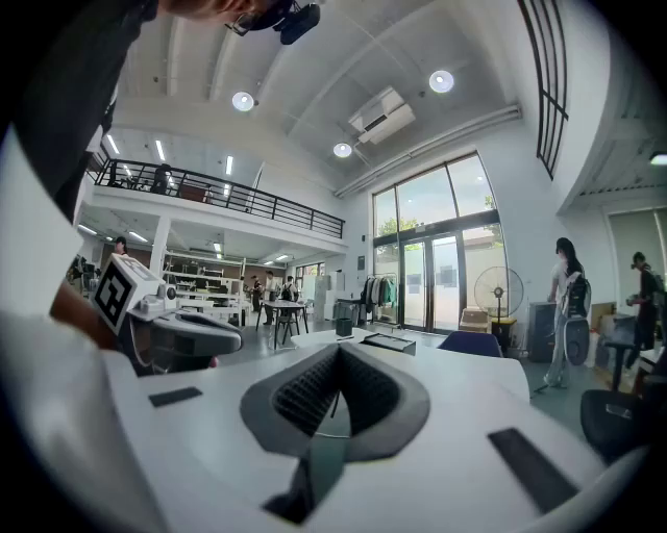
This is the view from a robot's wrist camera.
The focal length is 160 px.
### How far away from the viewer does the spot at pixel (405, 200) sit?
Close to 4.53 metres.

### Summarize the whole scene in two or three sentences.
A wide fisheye view shows a bright, high-ceilinged workspace with a white table in the foreground and an upper level with a black railing. Several people are standing around the room, and tall windows with glass doors let in daylight. Clothes hang on a rack near the doors.

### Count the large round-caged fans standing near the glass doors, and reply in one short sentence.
There is one large fan near the doors.

### How far is the spot at pixel (381, 154) away from the box near (388, 340)?
Roughly 5.79 metres.

### From where this photo was taken, how far away is the box near (388, 340)?
0.79 metres.

### What's the depth of the spot at pixel (326, 293) in this frame?
About 5.59 metres from the camera.

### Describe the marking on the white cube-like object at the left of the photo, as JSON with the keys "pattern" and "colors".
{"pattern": "blocky square fiducial-style marking", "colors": ["black", "white"]}

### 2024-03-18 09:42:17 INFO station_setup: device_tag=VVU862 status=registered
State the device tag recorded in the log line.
The device tag is VVU862.

